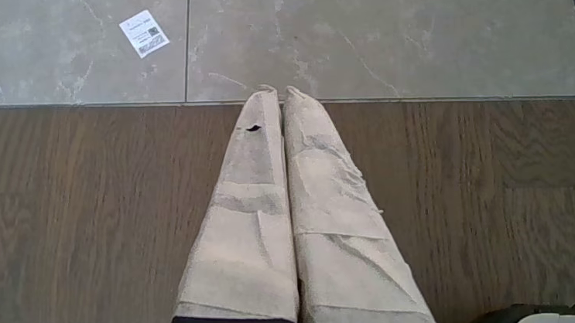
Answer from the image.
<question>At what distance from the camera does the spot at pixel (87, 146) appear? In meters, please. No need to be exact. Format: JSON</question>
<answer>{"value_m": 0.70}</answer>
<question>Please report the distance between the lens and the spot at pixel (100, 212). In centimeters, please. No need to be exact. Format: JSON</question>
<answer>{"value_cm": 67}</answer>
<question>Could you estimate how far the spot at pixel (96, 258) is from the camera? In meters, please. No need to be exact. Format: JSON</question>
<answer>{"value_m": 0.66}</answer>
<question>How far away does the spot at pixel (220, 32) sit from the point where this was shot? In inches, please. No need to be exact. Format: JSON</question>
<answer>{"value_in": 30}</answer>
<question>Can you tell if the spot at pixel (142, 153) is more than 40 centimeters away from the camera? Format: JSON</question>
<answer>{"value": true}</answer>
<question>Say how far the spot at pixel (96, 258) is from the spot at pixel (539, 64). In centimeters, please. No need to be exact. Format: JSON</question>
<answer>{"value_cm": 71}</answer>
